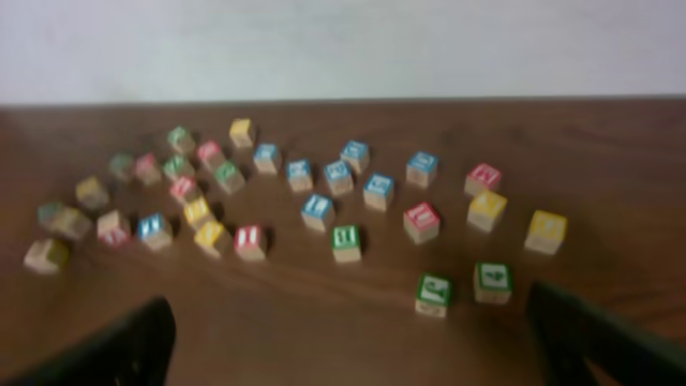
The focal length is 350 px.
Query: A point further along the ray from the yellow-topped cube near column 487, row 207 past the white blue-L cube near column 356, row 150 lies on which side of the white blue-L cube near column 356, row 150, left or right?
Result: left
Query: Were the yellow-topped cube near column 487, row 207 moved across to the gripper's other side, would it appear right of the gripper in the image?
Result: no
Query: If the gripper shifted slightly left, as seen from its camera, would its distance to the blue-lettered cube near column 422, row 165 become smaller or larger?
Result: larger
